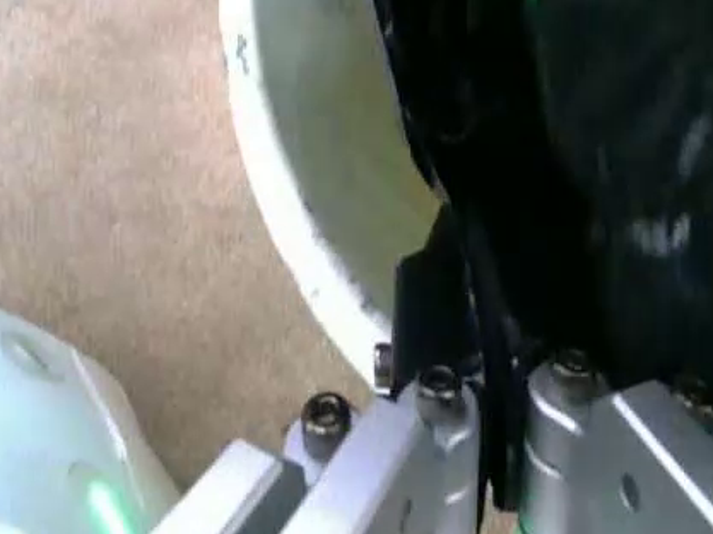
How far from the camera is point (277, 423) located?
0.468m

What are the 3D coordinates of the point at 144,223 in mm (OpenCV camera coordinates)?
(-195, -31, 530)

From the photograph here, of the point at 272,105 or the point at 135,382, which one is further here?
the point at 135,382

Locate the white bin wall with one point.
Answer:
(300, 108)

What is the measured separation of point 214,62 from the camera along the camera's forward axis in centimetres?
58.8

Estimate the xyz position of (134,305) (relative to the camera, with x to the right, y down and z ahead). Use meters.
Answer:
(-0.194, 0.024, 0.506)

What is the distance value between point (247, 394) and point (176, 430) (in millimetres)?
59

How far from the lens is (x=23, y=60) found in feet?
1.912

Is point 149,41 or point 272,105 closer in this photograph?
point 272,105

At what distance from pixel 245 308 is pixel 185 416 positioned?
82 millimetres

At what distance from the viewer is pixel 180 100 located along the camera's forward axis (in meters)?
0.571

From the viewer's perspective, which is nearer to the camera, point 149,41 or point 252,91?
point 252,91

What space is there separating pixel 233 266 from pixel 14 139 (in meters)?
0.240

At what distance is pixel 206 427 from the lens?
18.54 inches

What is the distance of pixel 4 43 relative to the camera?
59.0cm

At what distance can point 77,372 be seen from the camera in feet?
1.112

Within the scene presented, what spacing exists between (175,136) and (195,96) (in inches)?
1.54

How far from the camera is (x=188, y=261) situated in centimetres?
51.8
